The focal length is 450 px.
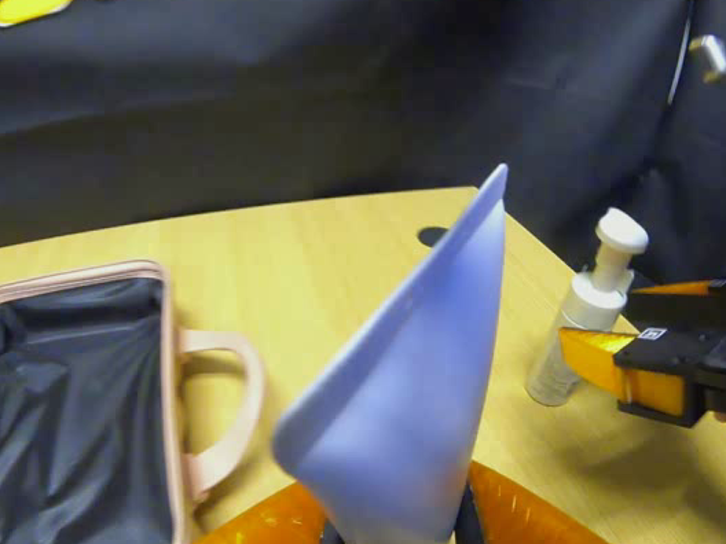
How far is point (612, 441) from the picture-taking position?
303 millimetres

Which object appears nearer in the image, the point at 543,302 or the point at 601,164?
the point at 543,302

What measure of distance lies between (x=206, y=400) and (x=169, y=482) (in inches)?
4.52

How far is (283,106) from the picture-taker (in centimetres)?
49.2

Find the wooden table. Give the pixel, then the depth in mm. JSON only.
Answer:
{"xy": [304, 250], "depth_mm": 507}

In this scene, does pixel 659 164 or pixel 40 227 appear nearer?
pixel 40 227

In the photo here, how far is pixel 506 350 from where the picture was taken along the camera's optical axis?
1.268 feet

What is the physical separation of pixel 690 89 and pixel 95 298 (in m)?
0.844

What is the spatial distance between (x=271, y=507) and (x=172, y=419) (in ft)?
0.532

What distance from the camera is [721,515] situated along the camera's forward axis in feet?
0.740

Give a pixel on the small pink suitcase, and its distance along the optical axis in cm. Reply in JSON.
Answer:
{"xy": [205, 427], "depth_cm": 30.7}

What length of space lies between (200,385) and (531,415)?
28.0 cm

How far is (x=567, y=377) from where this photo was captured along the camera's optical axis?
308 millimetres

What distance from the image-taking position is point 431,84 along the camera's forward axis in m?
0.524

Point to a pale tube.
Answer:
(400, 401)

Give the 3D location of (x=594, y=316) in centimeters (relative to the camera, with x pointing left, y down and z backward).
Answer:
(-15.5, 3.4, -26.1)

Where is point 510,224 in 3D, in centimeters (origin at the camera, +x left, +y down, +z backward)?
(-20.4, -7.6, -57.6)

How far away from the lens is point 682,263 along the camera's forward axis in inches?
26.50

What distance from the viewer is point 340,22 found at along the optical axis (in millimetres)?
438

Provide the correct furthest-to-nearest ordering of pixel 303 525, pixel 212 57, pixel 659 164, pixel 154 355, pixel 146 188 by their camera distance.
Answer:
pixel 659 164 → pixel 146 188 → pixel 212 57 → pixel 154 355 → pixel 303 525
